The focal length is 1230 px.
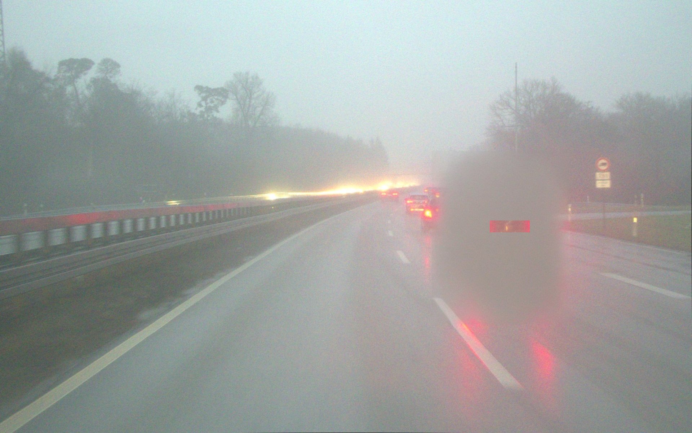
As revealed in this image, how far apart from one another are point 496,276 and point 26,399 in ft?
44.1

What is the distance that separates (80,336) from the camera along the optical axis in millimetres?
12875

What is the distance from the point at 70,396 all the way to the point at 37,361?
1976 mm

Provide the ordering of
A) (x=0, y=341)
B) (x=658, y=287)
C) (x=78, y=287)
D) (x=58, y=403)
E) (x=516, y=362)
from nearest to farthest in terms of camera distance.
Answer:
(x=58, y=403) → (x=516, y=362) → (x=0, y=341) → (x=78, y=287) → (x=658, y=287)

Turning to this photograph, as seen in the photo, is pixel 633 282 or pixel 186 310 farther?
pixel 633 282

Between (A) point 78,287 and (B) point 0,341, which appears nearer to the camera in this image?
(B) point 0,341

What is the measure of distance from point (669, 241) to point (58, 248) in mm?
39342

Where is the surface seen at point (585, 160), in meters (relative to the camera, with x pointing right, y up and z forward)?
(10.25, 2.20, 52.33)

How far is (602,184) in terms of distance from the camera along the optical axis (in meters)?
52.2

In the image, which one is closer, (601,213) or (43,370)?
(43,370)

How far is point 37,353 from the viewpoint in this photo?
11540 millimetres

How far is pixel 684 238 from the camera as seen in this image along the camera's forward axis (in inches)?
2023

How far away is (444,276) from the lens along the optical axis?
70.8ft

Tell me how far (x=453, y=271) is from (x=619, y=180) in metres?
32.1

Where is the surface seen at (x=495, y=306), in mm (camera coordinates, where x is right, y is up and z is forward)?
(2640, -1632, 21424)

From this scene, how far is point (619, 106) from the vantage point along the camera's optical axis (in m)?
51.9

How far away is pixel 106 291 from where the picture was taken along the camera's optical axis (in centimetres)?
1776

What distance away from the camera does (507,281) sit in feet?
70.5

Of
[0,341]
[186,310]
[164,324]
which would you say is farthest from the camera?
[186,310]

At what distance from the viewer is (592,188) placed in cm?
5230

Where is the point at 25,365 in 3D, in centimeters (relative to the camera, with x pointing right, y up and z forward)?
(-277, -133, 1076)

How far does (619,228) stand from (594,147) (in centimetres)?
357

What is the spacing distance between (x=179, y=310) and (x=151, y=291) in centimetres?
246
